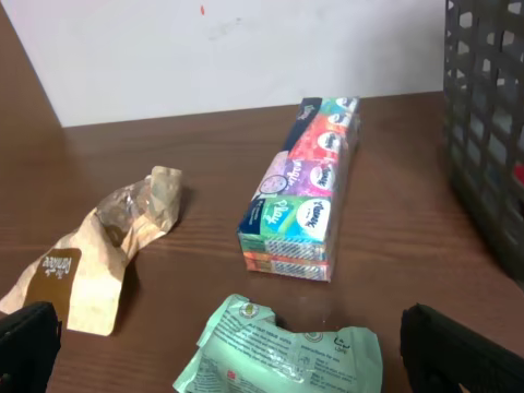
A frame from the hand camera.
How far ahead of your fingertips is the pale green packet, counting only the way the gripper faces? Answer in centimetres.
The pale green packet is 6.9 cm ahead.
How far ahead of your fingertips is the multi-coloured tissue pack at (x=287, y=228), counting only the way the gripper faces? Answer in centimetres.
The multi-coloured tissue pack is 17.2 cm ahead.
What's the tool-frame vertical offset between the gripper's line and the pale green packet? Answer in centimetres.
Roughly 9.8 cm down.
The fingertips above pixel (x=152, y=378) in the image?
Yes.
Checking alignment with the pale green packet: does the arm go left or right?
Going by the photo, right.
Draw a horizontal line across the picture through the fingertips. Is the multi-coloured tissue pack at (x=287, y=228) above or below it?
The multi-coloured tissue pack at (x=287, y=228) appears above the fingertips in the picture.
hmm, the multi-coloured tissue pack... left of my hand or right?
Right, that's it.
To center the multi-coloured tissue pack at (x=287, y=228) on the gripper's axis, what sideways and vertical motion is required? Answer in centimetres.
Move 4.7 cm right and 7.4 cm down.
